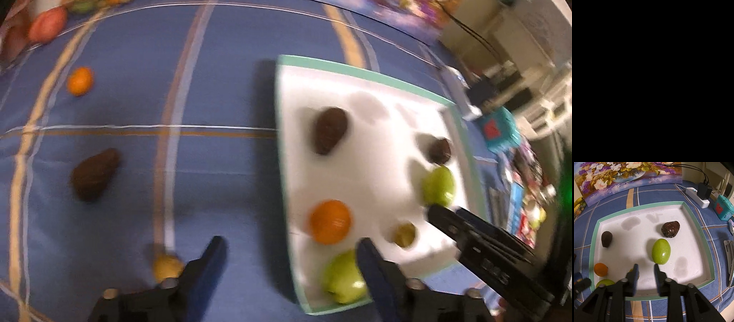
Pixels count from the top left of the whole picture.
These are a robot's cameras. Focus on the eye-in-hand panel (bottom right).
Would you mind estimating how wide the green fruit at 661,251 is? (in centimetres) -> around 3.6 cm
